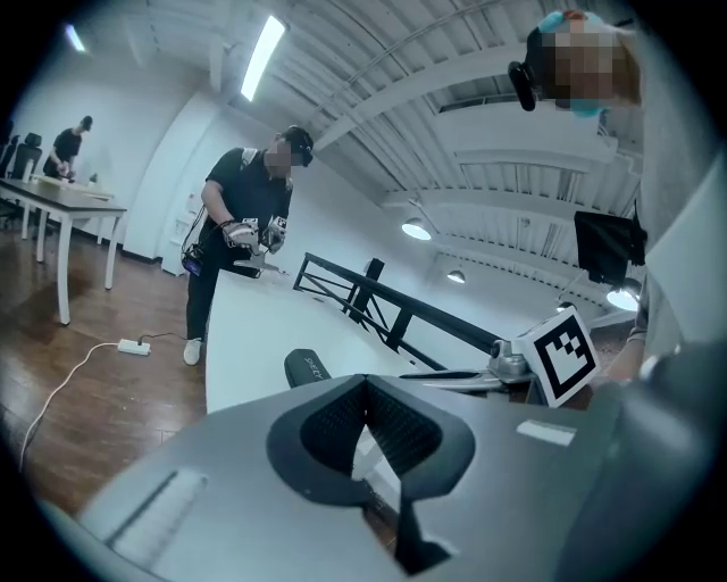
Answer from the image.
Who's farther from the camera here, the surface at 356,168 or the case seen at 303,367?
The surface at 356,168
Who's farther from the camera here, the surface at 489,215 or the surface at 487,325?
The surface at 487,325
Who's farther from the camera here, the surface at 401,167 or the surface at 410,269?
The surface at 410,269
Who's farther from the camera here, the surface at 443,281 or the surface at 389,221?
The surface at 443,281
